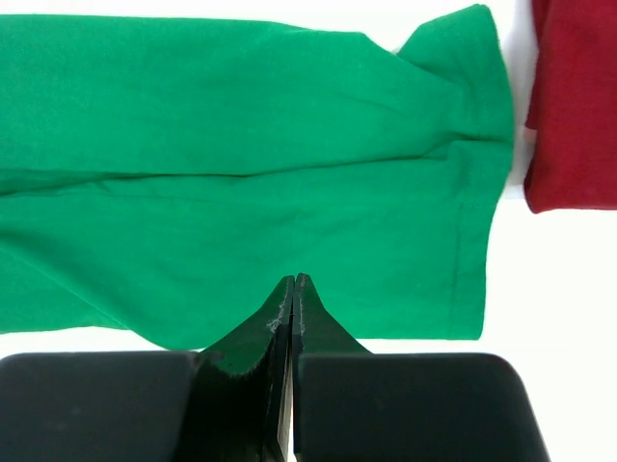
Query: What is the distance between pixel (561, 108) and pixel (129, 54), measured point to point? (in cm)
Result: That's roughly 23 centimetres.
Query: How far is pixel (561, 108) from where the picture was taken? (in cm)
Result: Its depth is about 19 centimetres.
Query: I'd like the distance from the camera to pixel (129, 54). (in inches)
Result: About 8 inches from the camera.
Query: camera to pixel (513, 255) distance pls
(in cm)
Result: Estimated at 26 centimetres.
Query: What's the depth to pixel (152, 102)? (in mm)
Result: I'd say 218 millimetres.
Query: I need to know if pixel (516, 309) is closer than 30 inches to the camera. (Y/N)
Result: Y
